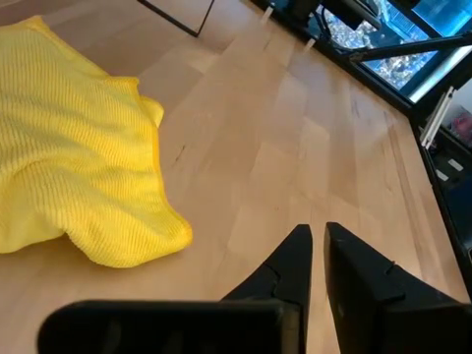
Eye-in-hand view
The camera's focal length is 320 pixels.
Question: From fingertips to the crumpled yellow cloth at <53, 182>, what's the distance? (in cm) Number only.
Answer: 14.5

